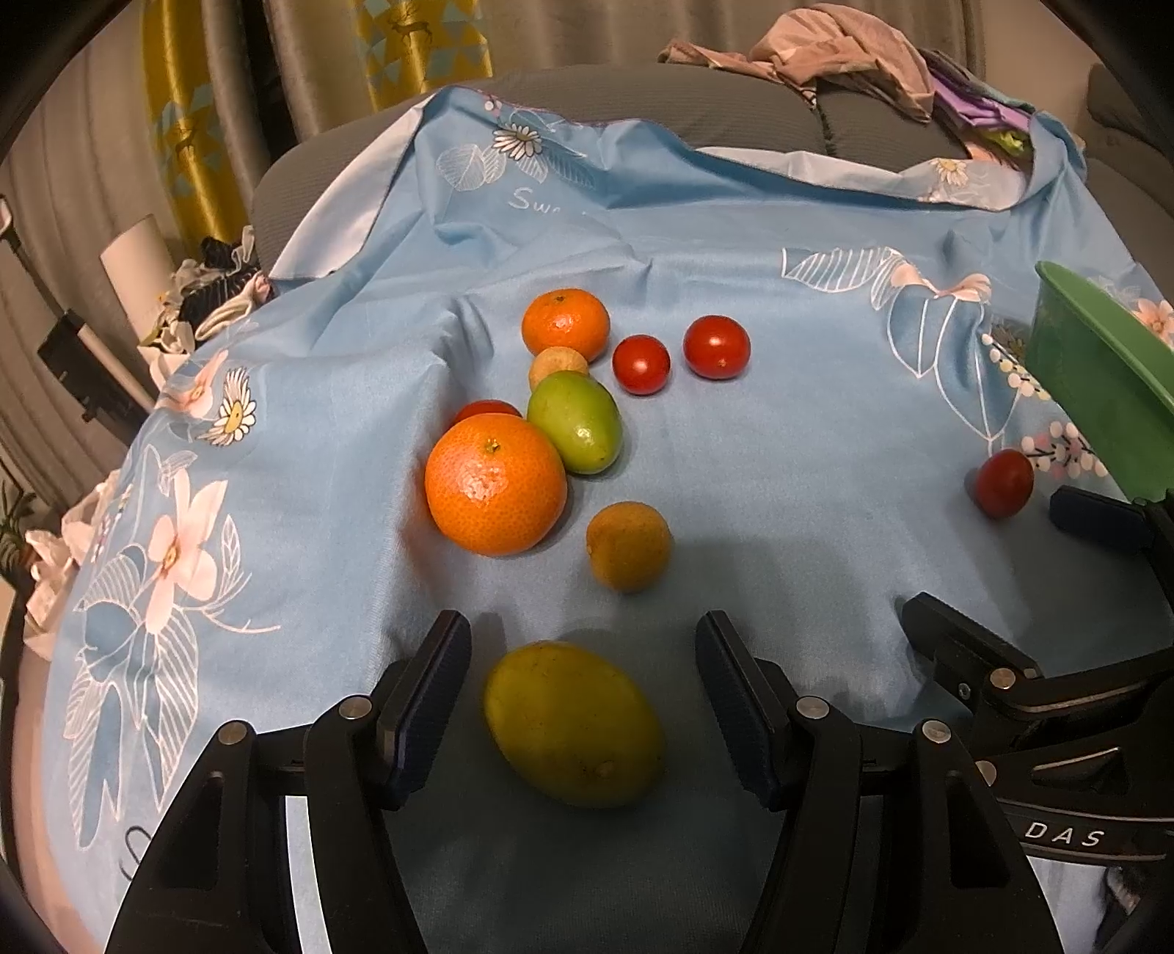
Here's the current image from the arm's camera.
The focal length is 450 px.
[request] Does the orange fruit at (x=495, y=478) have a width larger than 0.06m?
[reply] No.
[request] Depth check: which is nearer the camera, the blue flowered cloth or the yellow-green fruit at (x=569, y=720)? Tell me briefly.
[reply] Should be the yellow-green fruit.
[request] Measure the straight-line distance from the yellow-green fruit at (x=569, y=720) to the orange fruit at (x=495, y=478). Tell me briefly.
[reply] 0.068m
[request] Need the farther of the red tomato at (x=715, y=339) and the orange fruit at (x=495, y=478) from the camera. Tell me briefly.
[reply] That would be the red tomato.
